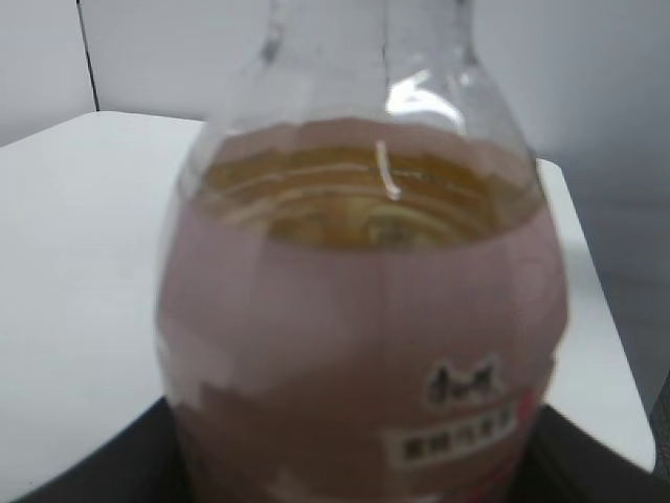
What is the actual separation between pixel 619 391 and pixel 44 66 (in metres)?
0.574

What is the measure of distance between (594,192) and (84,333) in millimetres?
439

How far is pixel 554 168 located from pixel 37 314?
0.420m

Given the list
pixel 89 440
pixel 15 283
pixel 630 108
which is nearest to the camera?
pixel 89 440

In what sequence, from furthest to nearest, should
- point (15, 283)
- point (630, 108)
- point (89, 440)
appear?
point (630, 108) > point (15, 283) > point (89, 440)

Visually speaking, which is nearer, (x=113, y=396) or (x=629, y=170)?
(x=113, y=396)

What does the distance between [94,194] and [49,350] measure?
0.175m

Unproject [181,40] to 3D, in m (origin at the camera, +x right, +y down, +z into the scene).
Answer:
(-0.158, -0.198, 0.521)

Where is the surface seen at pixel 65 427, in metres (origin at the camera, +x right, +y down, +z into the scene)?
(-0.116, 0.081, 0.221)

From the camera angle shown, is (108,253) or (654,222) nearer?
(108,253)

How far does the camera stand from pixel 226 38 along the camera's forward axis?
1.655ft

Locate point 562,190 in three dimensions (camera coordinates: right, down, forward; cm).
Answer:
(18.7, -3.9, 43.1)

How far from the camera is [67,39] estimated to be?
542mm

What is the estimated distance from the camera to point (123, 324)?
28.0cm

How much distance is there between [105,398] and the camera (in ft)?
0.772

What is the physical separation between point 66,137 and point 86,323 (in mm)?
280

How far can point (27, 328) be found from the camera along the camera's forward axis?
27.1cm

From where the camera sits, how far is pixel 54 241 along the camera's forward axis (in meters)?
0.343

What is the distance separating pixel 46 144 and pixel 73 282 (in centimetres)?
22.5

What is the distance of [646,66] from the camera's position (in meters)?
0.422

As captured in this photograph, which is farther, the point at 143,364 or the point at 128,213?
the point at 128,213

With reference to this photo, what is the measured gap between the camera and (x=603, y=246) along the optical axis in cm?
50.7

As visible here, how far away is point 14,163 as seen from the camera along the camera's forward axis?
1.419 ft
